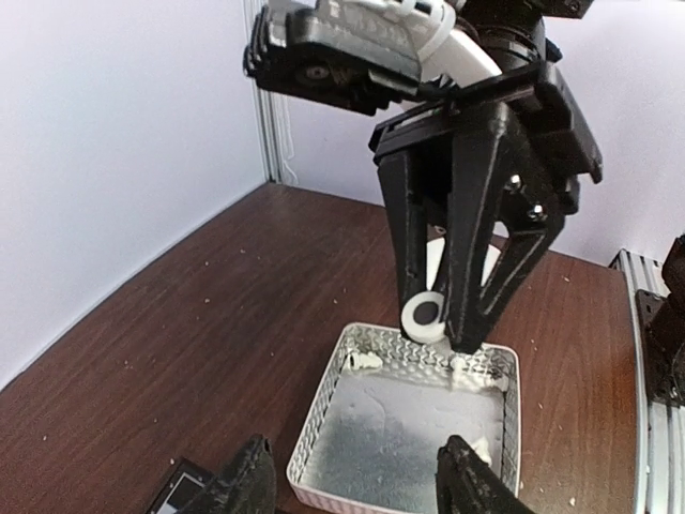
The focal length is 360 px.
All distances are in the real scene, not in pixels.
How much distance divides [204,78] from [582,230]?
28.27 inches

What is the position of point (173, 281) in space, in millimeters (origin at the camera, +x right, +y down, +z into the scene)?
(-263, 20, 487)

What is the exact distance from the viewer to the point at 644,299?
405mm

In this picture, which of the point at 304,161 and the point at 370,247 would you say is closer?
the point at 370,247

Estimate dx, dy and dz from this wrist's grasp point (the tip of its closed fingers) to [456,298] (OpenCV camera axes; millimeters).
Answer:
(34, -42, 27)

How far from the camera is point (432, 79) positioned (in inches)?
4.94

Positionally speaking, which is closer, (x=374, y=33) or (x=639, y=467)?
(x=374, y=33)

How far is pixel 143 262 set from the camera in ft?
1.767

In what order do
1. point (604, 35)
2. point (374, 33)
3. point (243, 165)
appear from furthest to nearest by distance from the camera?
1. point (243, 165)
2. point (604, 35)
3. point (374, 33)

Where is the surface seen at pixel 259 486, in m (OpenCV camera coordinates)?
(-0.023, 0.054, 0.076)

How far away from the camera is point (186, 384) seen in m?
0.348

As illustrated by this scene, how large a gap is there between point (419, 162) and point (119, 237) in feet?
1.718

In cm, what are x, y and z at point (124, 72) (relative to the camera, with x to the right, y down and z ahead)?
(-33.9, -29.0, 40.8)

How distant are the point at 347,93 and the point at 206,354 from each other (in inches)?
13.86

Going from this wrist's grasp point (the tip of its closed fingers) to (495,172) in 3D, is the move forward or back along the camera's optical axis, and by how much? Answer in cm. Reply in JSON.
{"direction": "forward", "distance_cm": 1.8}

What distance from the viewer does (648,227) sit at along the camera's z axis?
0.470 meters

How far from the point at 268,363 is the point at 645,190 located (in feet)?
2.020

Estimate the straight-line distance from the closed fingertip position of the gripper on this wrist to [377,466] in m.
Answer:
0.219

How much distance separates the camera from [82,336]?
39.7cm

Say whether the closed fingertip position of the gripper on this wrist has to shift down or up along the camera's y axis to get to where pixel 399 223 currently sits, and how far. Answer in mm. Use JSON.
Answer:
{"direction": "up", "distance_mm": 71}

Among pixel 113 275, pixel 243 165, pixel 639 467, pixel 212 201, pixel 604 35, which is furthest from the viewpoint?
pixel 243 165

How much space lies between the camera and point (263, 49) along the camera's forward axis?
8.9 cm

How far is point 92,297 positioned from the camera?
46.2cm

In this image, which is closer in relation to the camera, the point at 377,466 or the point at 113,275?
the point at 377,466

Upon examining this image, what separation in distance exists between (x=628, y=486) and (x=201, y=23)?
2.832 ft

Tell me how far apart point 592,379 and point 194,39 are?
0.766 meters

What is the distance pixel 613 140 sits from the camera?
0.432 metres
